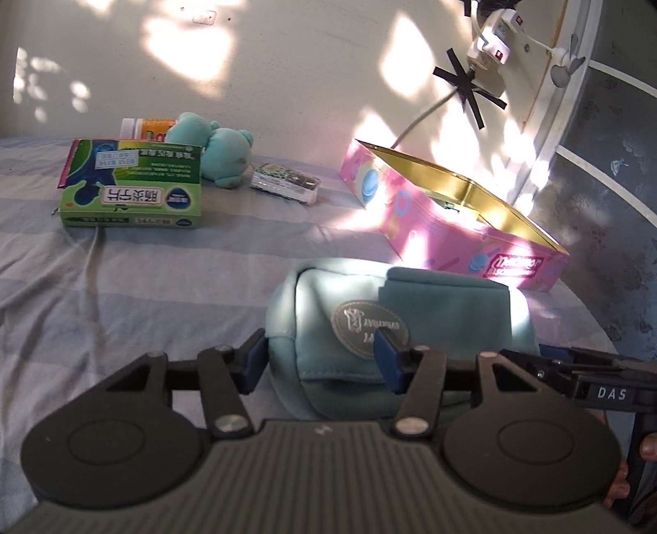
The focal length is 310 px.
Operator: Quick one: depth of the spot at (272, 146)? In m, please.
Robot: Approximately 0.509 m
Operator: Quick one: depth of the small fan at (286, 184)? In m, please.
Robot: Approximately 0.351 m
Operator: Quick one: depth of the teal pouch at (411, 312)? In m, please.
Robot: Approximately 0.171 m
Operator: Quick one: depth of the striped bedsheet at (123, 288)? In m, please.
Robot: Approximately 0.175 m
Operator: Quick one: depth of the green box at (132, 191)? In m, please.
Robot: Approximately 0.212 m
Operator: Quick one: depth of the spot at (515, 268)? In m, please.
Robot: Approximately 0.342 m
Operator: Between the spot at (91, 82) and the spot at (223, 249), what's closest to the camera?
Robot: The spot at (223, 249)
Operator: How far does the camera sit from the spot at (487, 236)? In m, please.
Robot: Approximately 0.296 m
